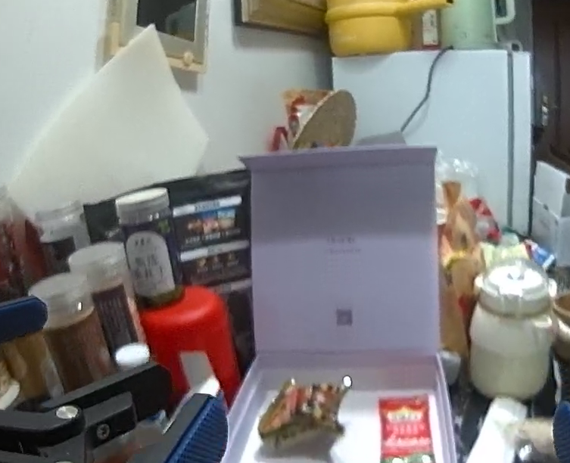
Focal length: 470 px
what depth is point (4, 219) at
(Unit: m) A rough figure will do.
Roughly 0.45 m.
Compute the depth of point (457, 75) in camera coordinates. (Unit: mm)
Roughly 1046 mm.
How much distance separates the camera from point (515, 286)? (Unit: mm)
Roughly 440 mm.
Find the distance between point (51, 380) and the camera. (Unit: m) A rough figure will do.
Roughly 0.45 m.
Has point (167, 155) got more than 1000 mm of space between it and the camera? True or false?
False.
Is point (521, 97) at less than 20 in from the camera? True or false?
False.
